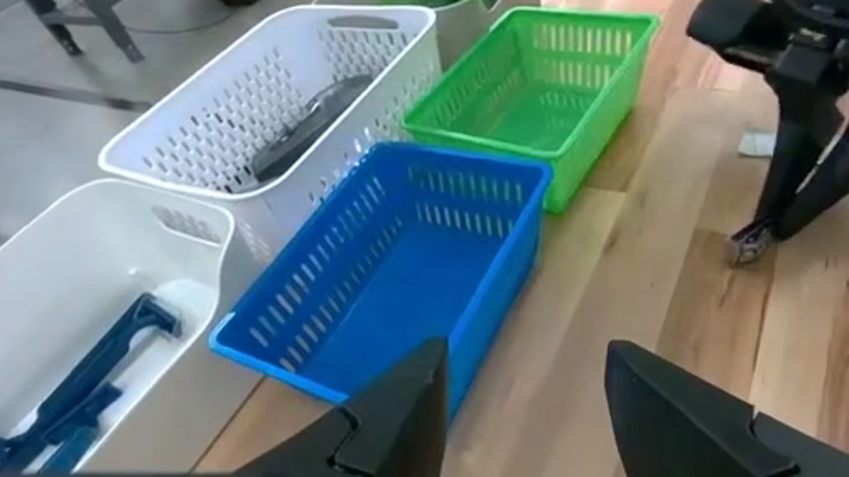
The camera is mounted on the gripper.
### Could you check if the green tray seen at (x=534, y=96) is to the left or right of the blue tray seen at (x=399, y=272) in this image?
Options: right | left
right

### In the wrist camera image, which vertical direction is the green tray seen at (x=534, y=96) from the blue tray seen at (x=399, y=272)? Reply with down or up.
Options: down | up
up

